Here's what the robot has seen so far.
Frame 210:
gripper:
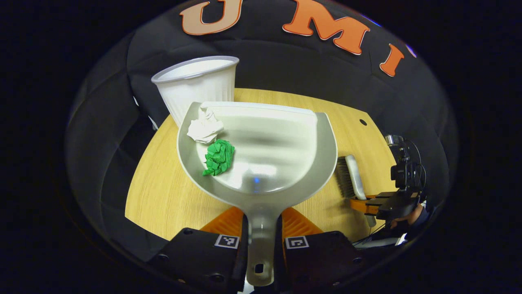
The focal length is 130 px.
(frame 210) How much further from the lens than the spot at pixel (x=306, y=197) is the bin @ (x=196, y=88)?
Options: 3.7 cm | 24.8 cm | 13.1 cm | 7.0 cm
7.0 cm
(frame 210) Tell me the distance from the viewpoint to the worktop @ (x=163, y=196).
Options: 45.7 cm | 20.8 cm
20.8 cm
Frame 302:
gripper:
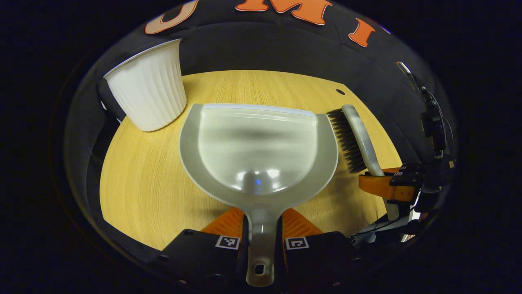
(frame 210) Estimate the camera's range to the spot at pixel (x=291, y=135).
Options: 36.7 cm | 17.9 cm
17.9 cm
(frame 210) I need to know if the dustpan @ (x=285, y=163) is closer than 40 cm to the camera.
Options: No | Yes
Yes
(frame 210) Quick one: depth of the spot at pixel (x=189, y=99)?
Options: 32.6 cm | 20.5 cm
20.5 cm
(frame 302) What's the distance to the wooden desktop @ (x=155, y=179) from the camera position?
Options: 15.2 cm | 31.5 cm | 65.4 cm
15.2 cm
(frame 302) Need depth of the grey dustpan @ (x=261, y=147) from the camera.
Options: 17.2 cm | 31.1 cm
17.2 cm
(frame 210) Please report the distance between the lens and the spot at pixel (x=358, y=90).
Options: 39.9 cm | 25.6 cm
39.9 cm
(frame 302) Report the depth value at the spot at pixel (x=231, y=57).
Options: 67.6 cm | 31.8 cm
31.8 cm
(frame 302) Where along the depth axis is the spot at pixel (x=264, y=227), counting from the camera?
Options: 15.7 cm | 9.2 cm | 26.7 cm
9.2 cm
